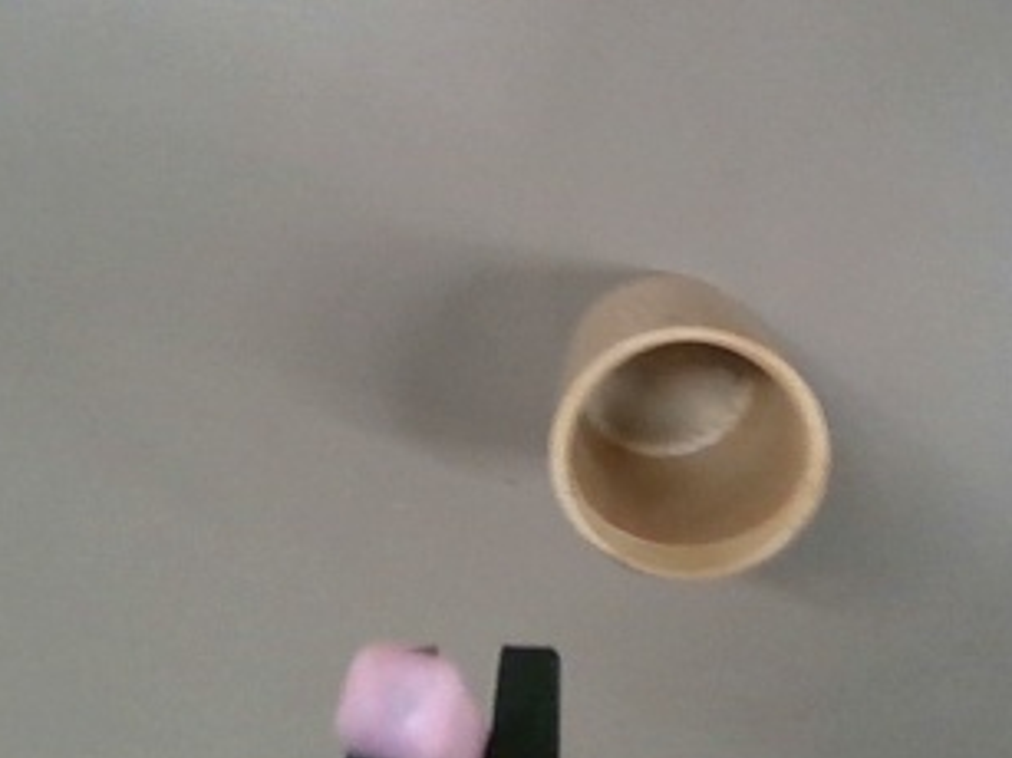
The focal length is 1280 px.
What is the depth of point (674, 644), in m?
0.53
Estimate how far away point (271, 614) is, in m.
0.53
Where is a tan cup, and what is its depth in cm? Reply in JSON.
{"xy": [687, 433], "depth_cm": 49.7}
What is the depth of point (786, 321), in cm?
50.9
